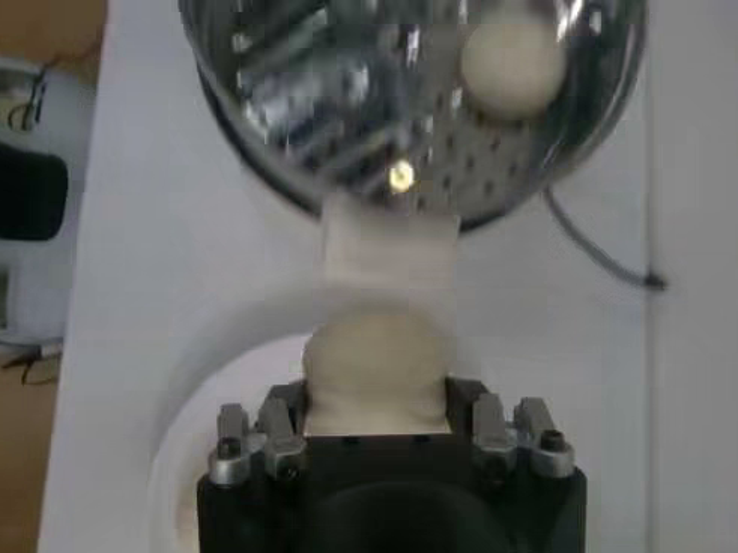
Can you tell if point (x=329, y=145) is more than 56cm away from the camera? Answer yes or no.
No
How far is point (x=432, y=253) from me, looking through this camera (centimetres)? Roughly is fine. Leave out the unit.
30
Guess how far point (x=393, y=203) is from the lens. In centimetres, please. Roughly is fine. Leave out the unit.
36
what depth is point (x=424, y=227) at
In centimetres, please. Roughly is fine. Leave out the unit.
30
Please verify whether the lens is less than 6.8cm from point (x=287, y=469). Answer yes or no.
No
